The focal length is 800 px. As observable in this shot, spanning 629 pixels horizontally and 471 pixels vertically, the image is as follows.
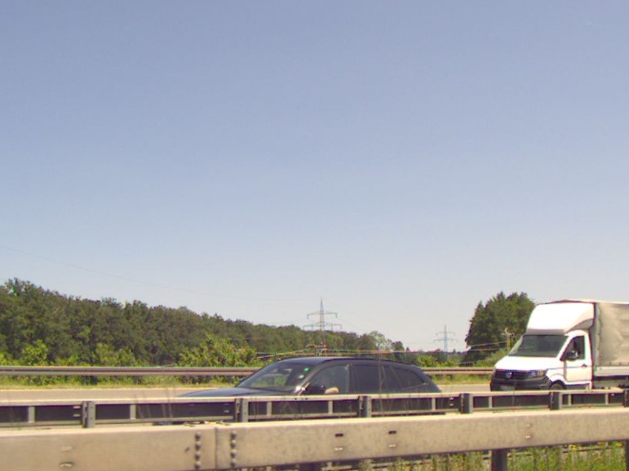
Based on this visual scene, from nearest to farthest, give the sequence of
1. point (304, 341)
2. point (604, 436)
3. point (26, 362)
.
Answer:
point (604, 436) < point (26, 362) < point (304, 341)

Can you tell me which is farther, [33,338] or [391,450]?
[33,338]

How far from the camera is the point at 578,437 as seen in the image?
15.7ft

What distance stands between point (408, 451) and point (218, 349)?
32267 mm

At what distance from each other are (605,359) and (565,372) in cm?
184

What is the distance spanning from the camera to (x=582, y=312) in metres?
26.7

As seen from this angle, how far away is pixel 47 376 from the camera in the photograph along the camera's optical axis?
29811mm

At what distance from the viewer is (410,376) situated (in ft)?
42.1

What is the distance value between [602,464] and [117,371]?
85.4ft

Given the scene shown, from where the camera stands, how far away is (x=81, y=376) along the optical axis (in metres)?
27.4

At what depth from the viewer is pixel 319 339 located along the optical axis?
79690mm

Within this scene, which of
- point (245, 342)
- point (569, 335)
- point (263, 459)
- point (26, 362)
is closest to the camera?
point (263, 459)

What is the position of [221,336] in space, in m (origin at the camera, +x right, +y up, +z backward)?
(-4.52, -4.65, -38.19)

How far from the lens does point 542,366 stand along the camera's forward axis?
2557cm

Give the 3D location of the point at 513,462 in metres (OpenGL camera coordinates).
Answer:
(1.83, -2.04, -7.55)

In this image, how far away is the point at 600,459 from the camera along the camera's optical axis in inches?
349

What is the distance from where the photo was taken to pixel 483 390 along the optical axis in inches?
330

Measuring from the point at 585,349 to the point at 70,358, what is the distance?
18683mm

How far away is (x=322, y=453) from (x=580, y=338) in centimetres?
2510

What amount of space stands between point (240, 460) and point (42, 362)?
24.7 m

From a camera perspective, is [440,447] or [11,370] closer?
[440,447]

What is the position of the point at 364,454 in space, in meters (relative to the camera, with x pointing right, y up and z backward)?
(0.23, -1.01, -3.81)

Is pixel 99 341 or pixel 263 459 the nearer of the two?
pixel 263 459
